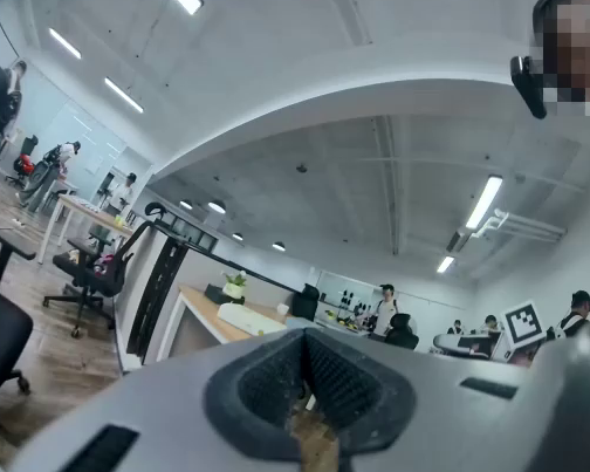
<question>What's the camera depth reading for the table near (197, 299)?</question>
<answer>It's roughly 0.9 metres from the lens.</answer>
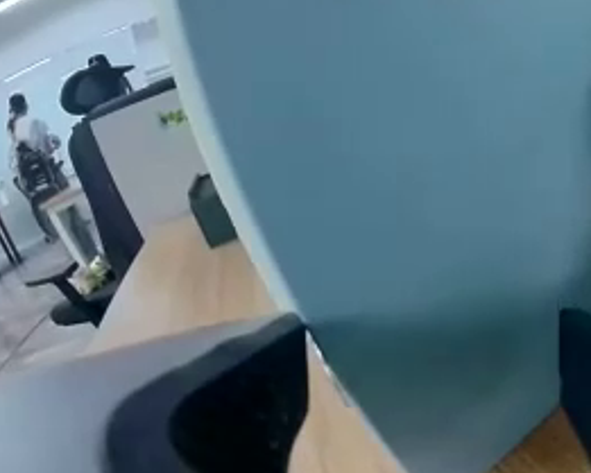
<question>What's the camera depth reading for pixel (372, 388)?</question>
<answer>It's roughly 0.1 metres from the lens.</answer>
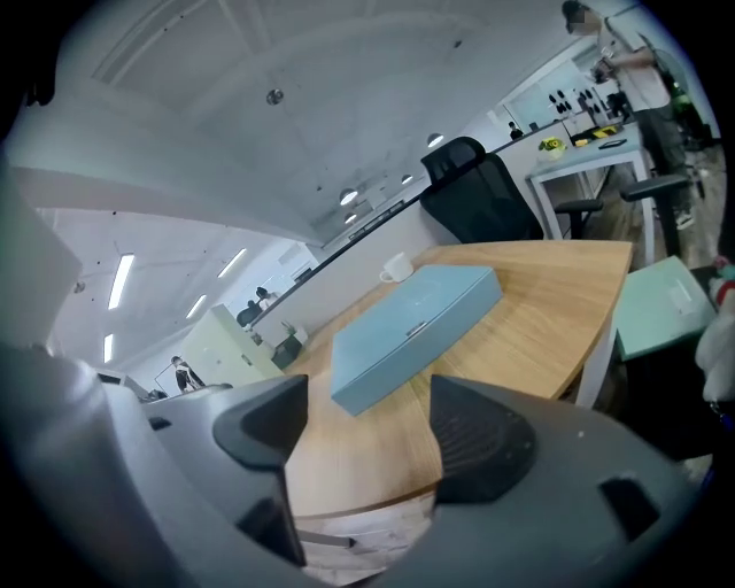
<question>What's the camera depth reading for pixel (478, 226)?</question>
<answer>It's roughly 0.7 metres from the lens.</answer>
